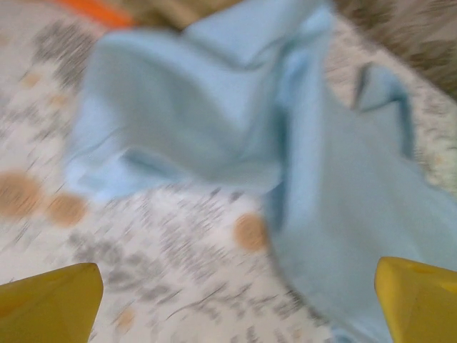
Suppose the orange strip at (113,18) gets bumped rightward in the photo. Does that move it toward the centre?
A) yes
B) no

A

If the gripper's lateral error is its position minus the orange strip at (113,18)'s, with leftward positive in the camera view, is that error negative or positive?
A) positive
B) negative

B

